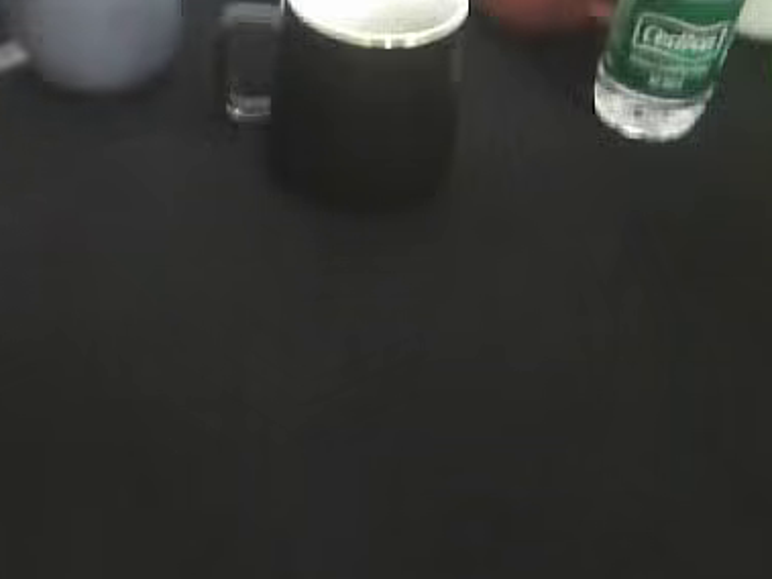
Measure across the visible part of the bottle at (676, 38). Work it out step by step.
Actual size ≈ 5.8 cm
Endpoints: (614, 17), (726, 55)
Apparent size = √((726 - 614)² + (55 - 17)²) = 118 px
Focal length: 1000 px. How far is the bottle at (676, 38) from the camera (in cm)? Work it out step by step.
Distance from the camera = focal length × actual size / apparent size = 1000 × 5.8 / 118 = 49.2 cm
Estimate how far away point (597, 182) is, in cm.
49.2
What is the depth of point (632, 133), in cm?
52.2
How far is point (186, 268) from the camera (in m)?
0.433
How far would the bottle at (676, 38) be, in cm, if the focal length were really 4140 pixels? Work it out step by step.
Distance from the camera = focal length × actual size / apparent size = 4140 × 5.8 / 118 = 203.5 cm
